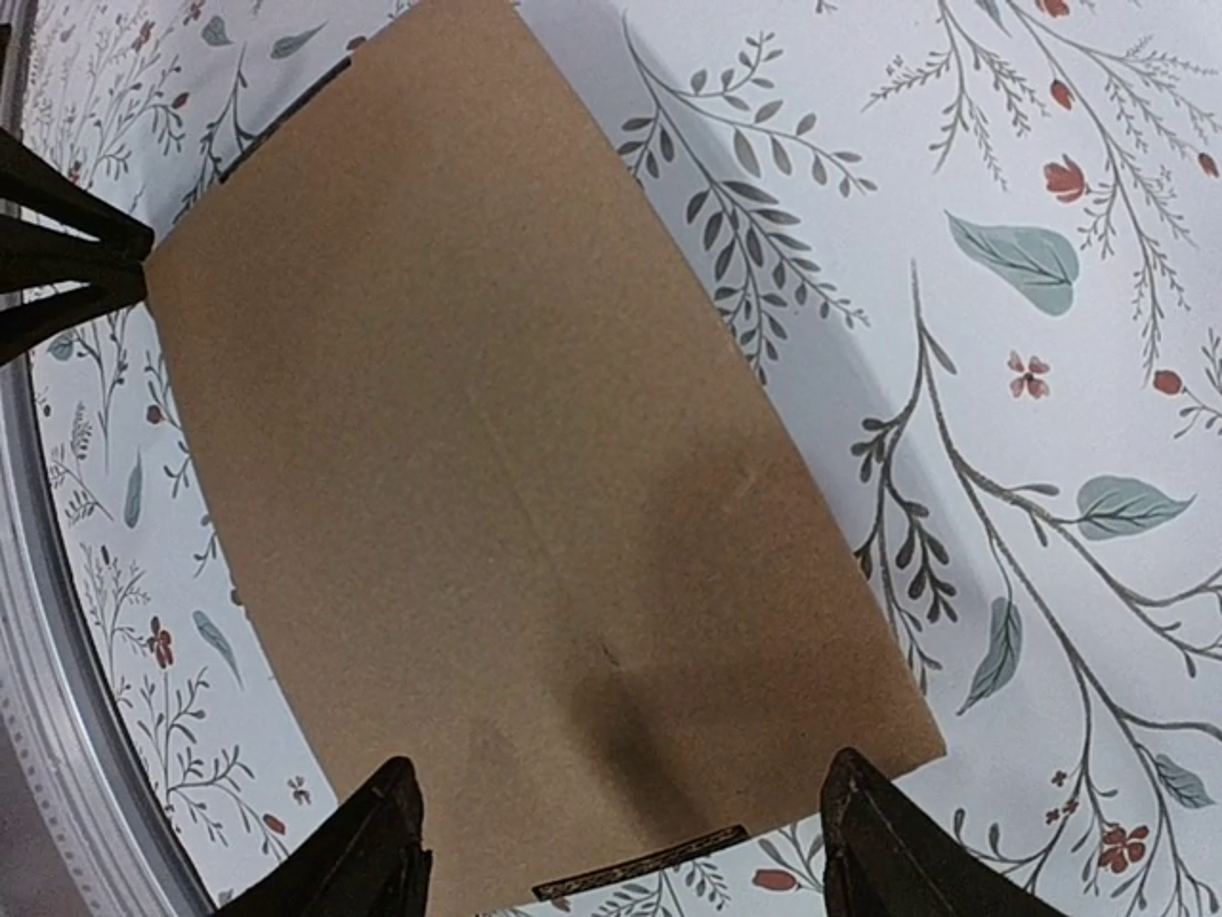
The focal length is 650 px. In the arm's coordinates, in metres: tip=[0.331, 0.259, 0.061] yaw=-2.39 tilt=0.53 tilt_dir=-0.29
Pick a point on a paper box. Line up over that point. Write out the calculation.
Paper box: at (541, 562)
Where the gripper would land: (651, 743)
Offset right in the image ≈ -0.020 m
Offset up in the image ≈ 0.034 m
Image right, in the arm's axes = (cos(yaw), sin(yaw)) = (cos(-2.39), sin(-2.39)) = (-0.731, -0.683)
Image up, in the arm's axes = (-sin(yaw), cos(yaw)) = (0.683, -0.731)
Move = offset right × image right + offset up × image up = -0.020 × (-0.731, -0.683) + 0.034 × (0.683, -0.731) = (0.038, -0.011) m
Target = tip + move = (0.331, 0.259) + (0.038, -0.011) = (0.369, 0.248) m
Distance to move = √(0.038² + (-0.011)²) = 0.040 m
Lined up already (within 0.02 m)? 0.040 ≥ 0.02, so no
